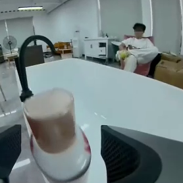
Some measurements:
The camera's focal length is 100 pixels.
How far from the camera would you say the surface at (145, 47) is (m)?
1.672 meters.

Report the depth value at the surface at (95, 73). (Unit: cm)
94.2 centimeters.

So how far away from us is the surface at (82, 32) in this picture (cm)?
360.6 centimeters.

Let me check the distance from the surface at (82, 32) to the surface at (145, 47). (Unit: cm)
281.8 centimeters.

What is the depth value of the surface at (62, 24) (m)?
4.117 meters.

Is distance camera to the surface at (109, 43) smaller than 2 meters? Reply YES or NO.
NO.

